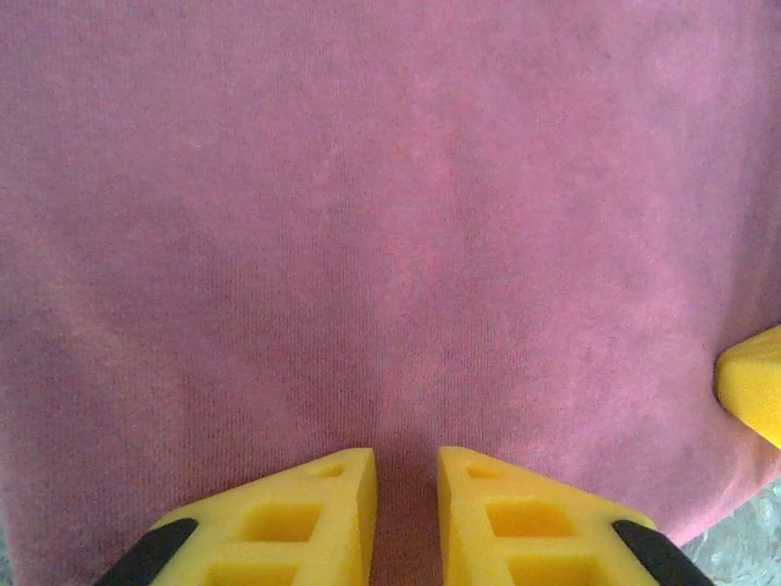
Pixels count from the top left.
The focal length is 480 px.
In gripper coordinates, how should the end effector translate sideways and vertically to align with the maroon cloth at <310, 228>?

left 1.8 centimeters, up 4.3 centimeters

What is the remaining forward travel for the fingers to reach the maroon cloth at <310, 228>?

1.9 centimeters

